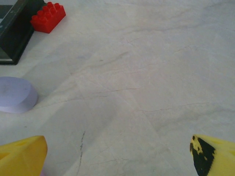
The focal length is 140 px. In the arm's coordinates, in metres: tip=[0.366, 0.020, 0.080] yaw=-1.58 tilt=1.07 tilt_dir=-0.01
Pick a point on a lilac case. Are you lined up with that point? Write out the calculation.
Lilac case: at (14, 96)
Going straight down, the gripper lands at: (118, 159)
Error right in the picture ≈ -0.116 m
Error up in the picture ≈ 0.062 m
Picture right, in the arm's axes = (cos(yaw), sin(yaw)) = (cos(-1.58), sin(-1.58)) = (-0.009, -1.000)
Picture up, in the arm's axes = (-sin(yaw), cos(yaw)) = (1.000, -0.009)
Move = error right × picture right + error up × picture up = -0.116 × (-0.009, -1.000) + 0.062 × (1.000, -0.009) = (0.063, 0.115) m
Goal = tip + move = (0.366, 0.020) + (0.063, 0.115) = (0.429, 0.135) m
Length of the move = √(0.063² + 0.115²) = 0.131 m
Lined up (within 0.02 m)? 0.131 ≥ 0.02, so no
